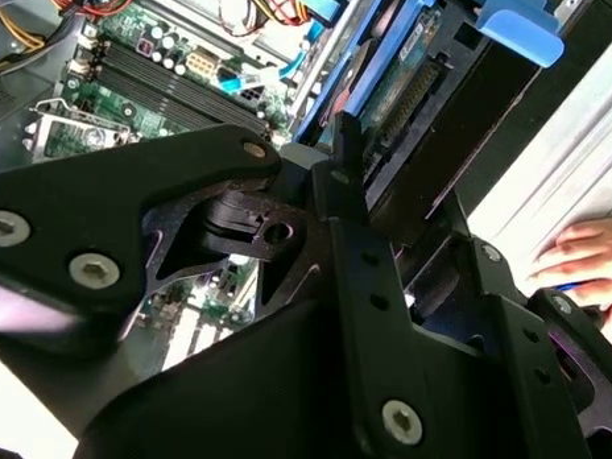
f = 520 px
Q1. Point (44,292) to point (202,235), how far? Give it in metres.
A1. 0.05 metres

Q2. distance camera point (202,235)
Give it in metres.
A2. 0.11 metres

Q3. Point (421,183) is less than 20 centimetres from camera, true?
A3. yep

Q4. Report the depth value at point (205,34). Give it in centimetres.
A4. 38 centimetres

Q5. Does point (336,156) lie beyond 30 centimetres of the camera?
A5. nope

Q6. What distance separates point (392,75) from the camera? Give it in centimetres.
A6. 14 centimetres

